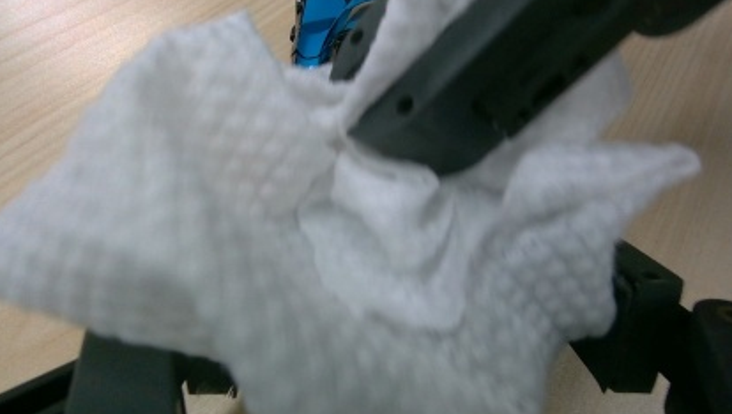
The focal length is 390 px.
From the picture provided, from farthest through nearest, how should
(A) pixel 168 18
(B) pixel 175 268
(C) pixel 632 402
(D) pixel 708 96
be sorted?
(A) pixel 168 18
(D) pixel 708 96
(C) pixel 632 402
(B) pixel 175 268

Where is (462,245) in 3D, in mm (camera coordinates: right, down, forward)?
(15, 6, 60)

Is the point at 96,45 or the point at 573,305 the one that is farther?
the point at 96,45

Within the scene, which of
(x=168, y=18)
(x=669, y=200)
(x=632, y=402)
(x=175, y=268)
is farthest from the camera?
(x=168, y=18)

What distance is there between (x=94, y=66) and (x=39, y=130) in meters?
0.033

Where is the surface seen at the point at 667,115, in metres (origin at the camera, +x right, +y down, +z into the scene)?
(0.109, -0.033, 0.138)

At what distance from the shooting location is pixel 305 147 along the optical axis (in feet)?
0.205

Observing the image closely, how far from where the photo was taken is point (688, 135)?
13.3cm

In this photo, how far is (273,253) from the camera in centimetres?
5.6

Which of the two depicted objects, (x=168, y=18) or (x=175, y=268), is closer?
(x=175, y=268)

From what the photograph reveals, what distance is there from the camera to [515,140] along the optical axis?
0.065m

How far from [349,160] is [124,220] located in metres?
0.032

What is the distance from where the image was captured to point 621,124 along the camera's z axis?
5.32 inches

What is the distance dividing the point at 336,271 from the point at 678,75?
0.548ft

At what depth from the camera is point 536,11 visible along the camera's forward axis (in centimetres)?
4.9

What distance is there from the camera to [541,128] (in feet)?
0.212

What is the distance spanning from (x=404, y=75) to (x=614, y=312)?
0.051 meters

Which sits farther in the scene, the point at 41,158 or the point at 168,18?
the point at 168,18

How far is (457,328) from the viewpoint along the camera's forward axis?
0.056 metres

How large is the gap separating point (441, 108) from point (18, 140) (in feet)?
0.492

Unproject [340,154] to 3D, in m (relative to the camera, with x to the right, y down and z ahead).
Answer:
(-0.004, -0.008, 0.062)

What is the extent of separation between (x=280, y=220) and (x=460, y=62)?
35mm

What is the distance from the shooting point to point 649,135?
133mm
